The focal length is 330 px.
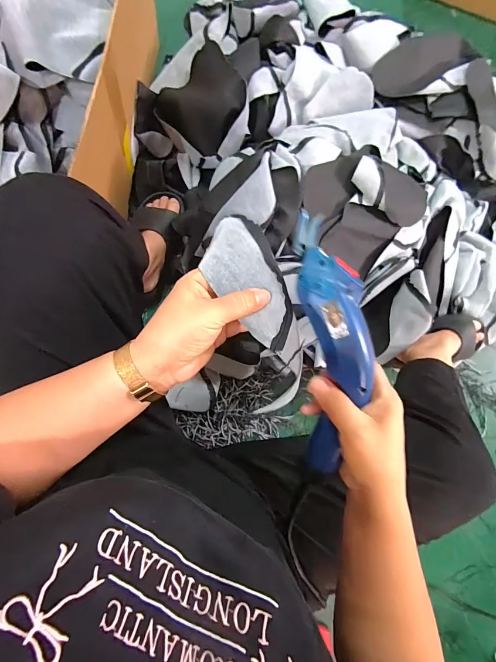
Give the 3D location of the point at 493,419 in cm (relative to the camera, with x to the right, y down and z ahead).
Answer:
(62.9, 22.6, 84.4)

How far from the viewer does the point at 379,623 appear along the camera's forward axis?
0.28 metres

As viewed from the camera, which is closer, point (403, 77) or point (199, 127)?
point (199, 127)

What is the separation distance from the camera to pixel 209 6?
0.82 metres

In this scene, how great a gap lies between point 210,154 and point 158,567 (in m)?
0.73

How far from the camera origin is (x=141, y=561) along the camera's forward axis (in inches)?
7.93

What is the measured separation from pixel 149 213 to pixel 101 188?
17.2 centimetres

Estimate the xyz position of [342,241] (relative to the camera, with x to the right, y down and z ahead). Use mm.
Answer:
(181, -172, 632)

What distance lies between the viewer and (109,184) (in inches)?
23.97

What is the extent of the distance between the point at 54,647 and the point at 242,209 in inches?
21.34

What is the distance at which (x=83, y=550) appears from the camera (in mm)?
185

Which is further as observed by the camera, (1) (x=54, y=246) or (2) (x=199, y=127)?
(2) (x=199, y=127)

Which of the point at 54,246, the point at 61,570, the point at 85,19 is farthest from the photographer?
the point at 85,19

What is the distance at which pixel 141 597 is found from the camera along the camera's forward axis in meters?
0.19

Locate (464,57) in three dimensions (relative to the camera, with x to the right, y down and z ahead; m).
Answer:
(0.537, -0.678, 0.816)

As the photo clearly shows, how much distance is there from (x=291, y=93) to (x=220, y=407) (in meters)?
0.68

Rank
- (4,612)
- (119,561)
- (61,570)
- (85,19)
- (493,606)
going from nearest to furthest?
(4,612) → (61,570) → (119,561) → (85,19) → (493,606)

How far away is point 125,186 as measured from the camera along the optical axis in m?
0.71

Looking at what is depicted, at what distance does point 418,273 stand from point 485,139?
16.03 inches

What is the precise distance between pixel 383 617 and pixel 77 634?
245 mm

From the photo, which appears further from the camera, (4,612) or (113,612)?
(113,612)

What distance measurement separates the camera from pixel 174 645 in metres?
0.19

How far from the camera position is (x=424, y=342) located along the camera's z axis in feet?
2.34
